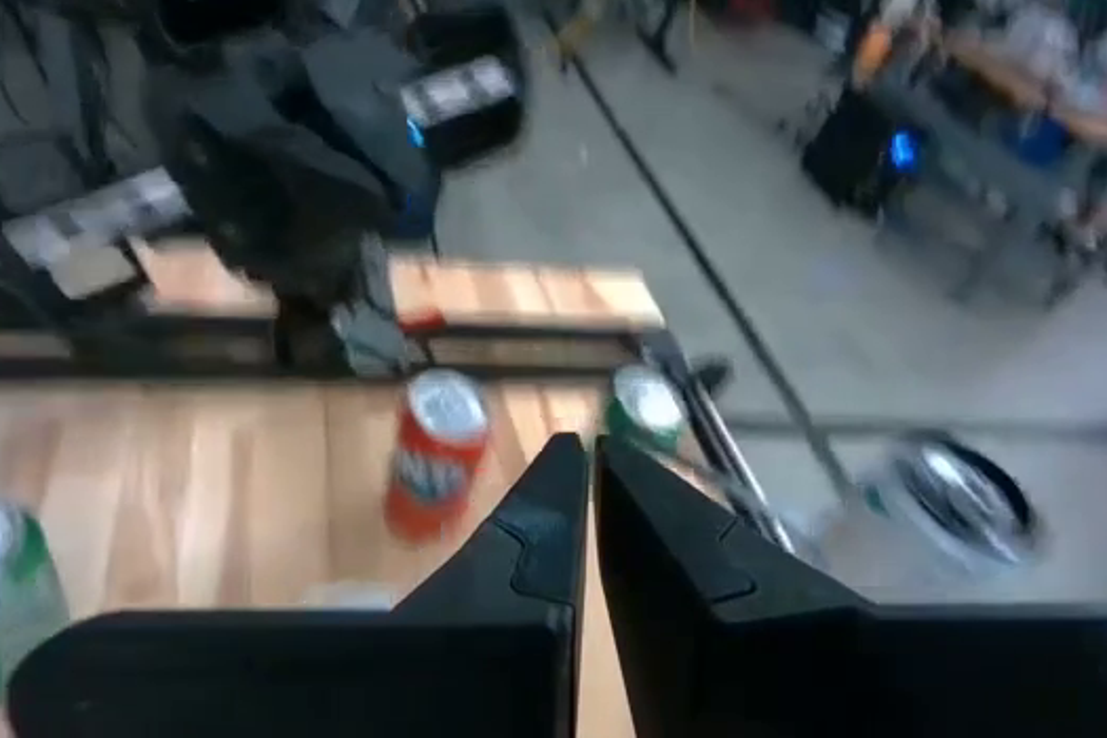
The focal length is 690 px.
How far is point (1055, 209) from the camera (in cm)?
290.9
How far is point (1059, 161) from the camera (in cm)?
297.2
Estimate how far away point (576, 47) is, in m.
4.257
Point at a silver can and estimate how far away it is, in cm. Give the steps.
Position in the image: (933, 528)
Endpoints: (863, 476), (983, 579)
Size in the image = √((983 - 863)² + (579 - 476)²) = 158 px
Actual size ≈ 5.5 cm
Distance = focal length · actual size / size in the image = 690 · 5.5 / 158 = 24.0 cm
